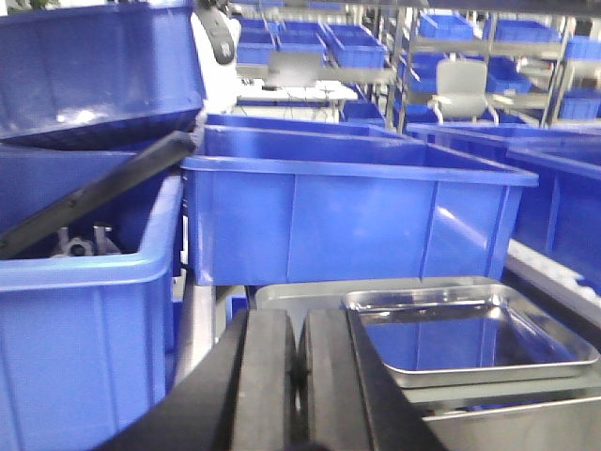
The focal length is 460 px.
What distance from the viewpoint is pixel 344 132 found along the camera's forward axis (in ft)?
3.412

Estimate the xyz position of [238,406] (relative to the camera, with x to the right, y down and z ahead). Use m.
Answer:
(-0.009, 0.036, 0.083)

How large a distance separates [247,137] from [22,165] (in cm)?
37.7

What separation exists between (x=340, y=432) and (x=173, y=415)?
2.7 cm

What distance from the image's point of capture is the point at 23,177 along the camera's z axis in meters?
0.694

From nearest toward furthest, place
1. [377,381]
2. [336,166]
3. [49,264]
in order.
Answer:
[377,381], [49,264], [336,166]

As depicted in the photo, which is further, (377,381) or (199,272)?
(199,272)

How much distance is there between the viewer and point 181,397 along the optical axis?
0.080 metres

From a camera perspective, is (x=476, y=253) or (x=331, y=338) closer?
(x=331, y=338)

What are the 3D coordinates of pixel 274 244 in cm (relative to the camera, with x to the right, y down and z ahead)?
(-2.0, 5.3, 61.6)

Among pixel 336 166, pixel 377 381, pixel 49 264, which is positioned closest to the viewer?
pixel 377 381

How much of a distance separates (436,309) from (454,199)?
0.153 m

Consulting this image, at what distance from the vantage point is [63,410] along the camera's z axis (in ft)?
1.148

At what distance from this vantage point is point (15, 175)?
27.25 inches

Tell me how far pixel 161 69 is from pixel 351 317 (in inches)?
28.85

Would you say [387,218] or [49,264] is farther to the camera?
[387,218]

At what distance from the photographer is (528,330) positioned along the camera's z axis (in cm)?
58.9

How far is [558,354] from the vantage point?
21.04 inches

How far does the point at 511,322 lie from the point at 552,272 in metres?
0.162

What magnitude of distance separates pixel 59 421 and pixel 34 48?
0.582 metres

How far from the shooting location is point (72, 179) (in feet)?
2.316

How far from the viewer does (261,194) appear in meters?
0.591

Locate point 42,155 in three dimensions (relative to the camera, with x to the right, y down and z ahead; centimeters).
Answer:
(-36.5, -7.3, 68.9)
